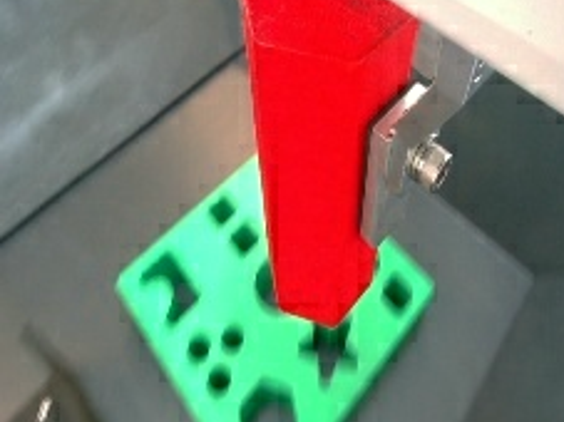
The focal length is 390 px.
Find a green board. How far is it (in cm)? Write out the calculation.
Location: (229, 314)
Opposite edges: (148, 250), (355, 405)
Size in the image = √((355 - 148)² + (405 - 250)²) = 259 px
True size ≈ 24.0 cm
Distance = focal length × true size / size in the image = 390 × 24.0 / 259 = 36.1 cm
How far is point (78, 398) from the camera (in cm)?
35.3
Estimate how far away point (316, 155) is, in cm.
11.3
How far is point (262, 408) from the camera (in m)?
0.384
